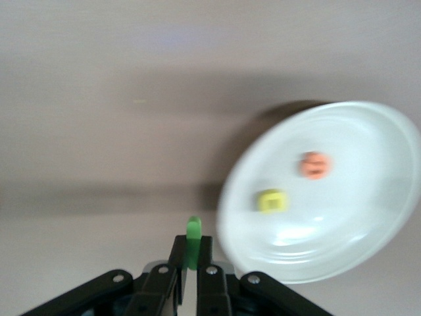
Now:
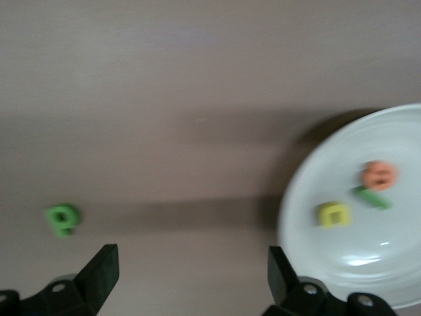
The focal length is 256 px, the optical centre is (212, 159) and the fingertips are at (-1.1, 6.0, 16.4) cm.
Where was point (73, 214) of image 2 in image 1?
out of view
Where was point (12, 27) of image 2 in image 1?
out of view
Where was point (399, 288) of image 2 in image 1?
[320, 263]
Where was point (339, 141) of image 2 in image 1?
[282, 132]
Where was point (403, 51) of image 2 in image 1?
[349, 46]
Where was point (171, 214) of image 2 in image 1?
[104, 198]
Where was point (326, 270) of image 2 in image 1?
[261, 251]
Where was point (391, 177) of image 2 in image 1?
[326, 167]
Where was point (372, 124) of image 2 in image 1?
[315, 117]
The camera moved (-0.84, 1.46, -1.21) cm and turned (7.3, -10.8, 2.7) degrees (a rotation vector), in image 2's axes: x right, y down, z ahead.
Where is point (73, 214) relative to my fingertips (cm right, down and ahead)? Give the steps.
Same point in image 1: out of view, so can't triangulate
Estimated depth ~ 23.6 cm
Right of the camera ~ -13.0 cm
Down from the camera ~ 5.2 cm
Offset = (right, down, depth) - fingertips = (-13.0, 5.2, 23.6) - (-1.1, 6.0, 16.4) = (-11.9, -0.8, 7.2) cm
Would closing now pinch that exact spot? no
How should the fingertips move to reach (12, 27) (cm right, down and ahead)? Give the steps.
Same point in image 1: out of view, so can't triangulate
Estimated depth ~ 20.0 cm
Right of the camera ~ -15.8 cm
Down from the camera ~ -10.4 cm
Offset = (right, down, depth) - fingertips = (-15.8, -10.4, 20.0) - (-1.1, 6.0, 16.4) = (-14.7, -16.4, 3.6) cm
Would closing now pinch that exact spot? no
